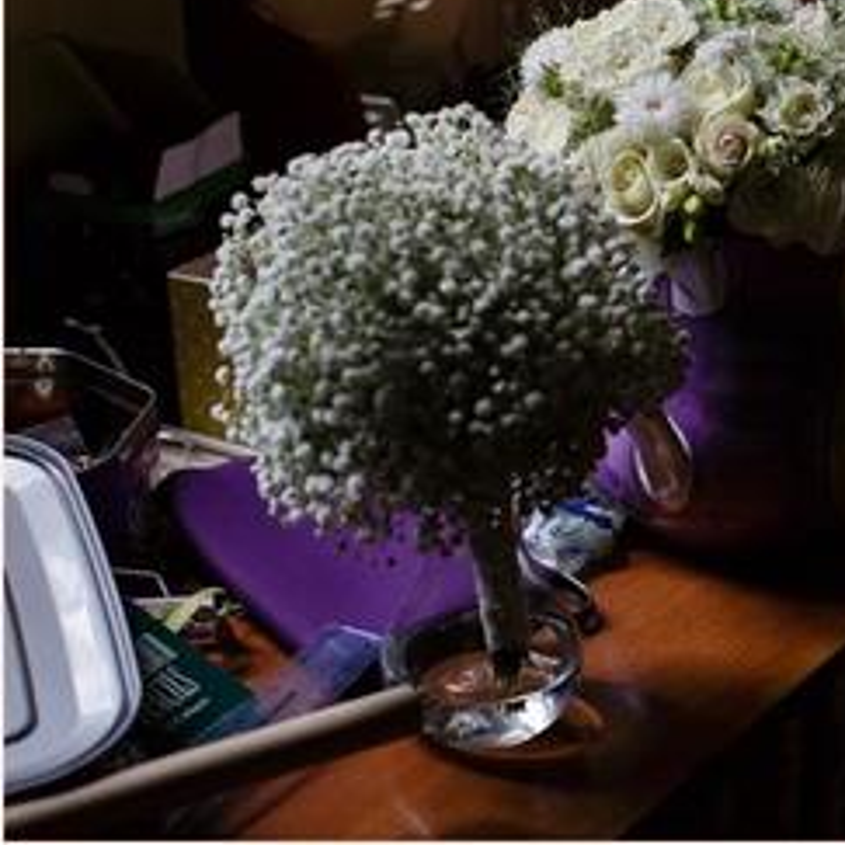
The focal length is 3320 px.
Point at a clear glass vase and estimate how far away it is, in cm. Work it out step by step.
Location: (492, 658)
Edge pixels: (471, 749), (512, 516)
Size in the image = sqrt((512 - 471)^2 + (749 - 516)^2) = 237 px
Real size ≈ 12.5 cm
Depth = focal length * real size / size in the image = 3320 * 12.5 / 237 = 175.1 cm
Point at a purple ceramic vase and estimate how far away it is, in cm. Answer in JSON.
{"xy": [770, 408], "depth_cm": 185.5}
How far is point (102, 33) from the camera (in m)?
2.169
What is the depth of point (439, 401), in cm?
161.6
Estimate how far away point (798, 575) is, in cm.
189.5
